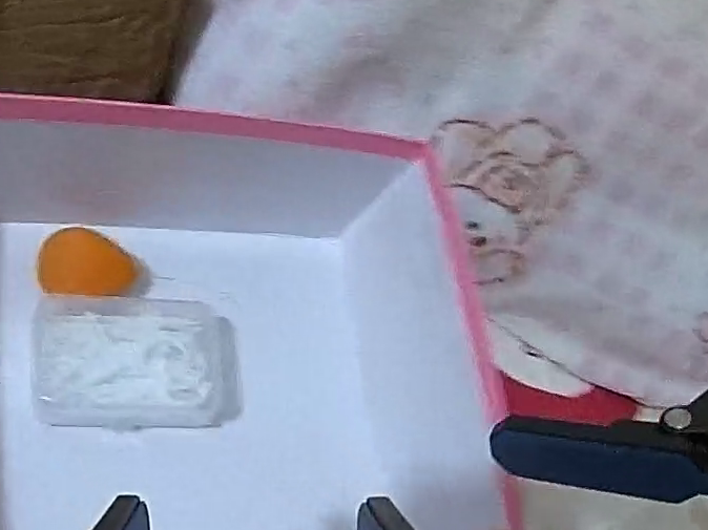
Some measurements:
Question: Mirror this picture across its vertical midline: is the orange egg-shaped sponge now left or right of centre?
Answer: right

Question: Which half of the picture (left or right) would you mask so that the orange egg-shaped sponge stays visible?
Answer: right

